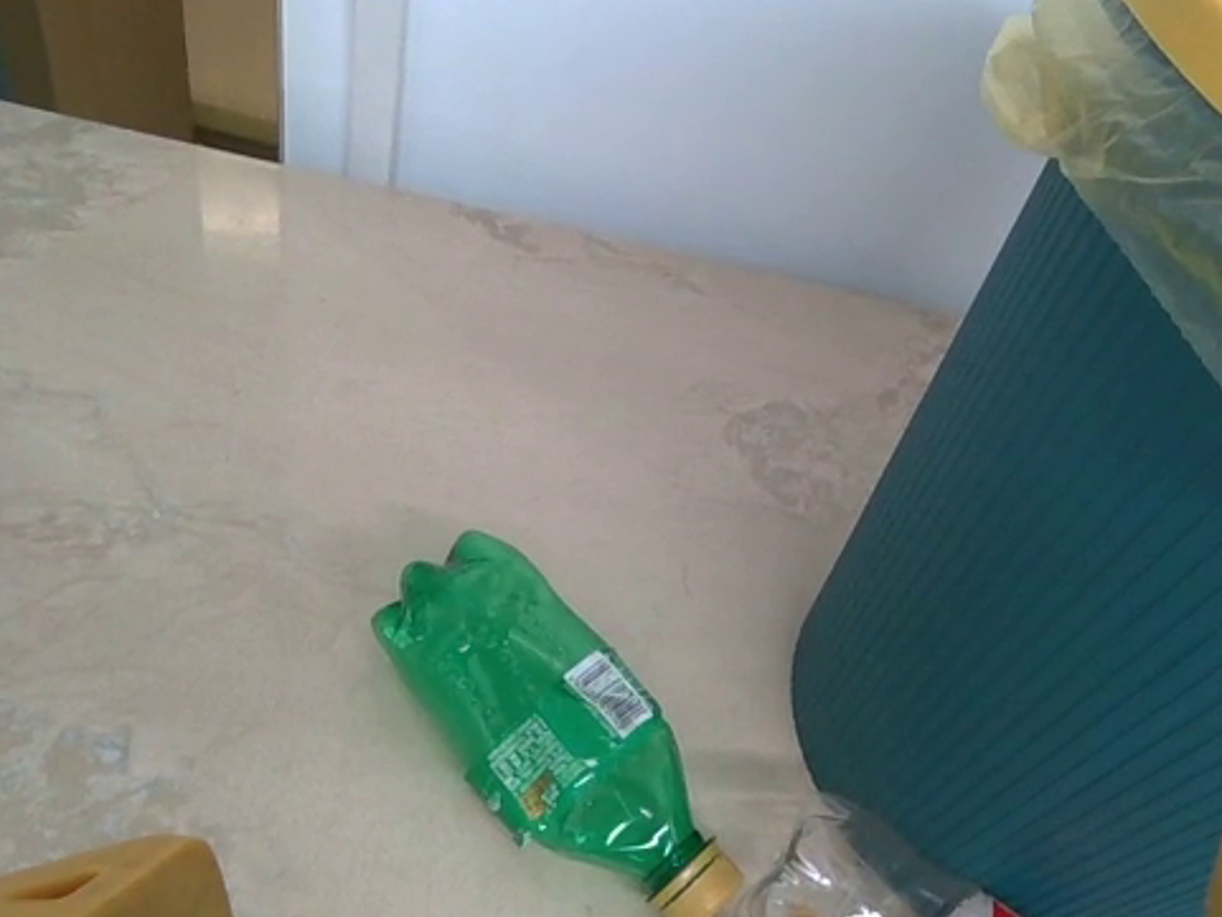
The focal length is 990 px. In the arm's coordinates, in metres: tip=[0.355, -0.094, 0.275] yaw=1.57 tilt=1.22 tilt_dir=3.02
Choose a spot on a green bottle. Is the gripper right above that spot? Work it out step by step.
Green bottle: pixel (534, 722)
Spot straight below the gripper: below the image
Gap right in the image ≈ 0.008 m
Gap up in the image ≈ 0.141 m
Image right, in the arm's axes = (cos(yaw), sin(yaw)) = (cos(1.57), sin(1.57)) = (0.001, 1.000)
Image up, in the arm's axes = (-sin(yaw), cos(yaw)) = (-1.000, 0.001)
Move = gap right · image right + gap up · image up = 0.008 · (0.001, 1.000) + 0.141 · (-1.000, 0.001) = (-0.141, 0.008) m
Goal = tip + move = (0.355, -0.094) + (-0.141, 0.008) = (0.214, -0.086) m
Distance to move = √((-0.141)² + 0.008²) = 0.141 m
Lined up (within 0.02 m)? 0.141 ≥ 0.02, so no
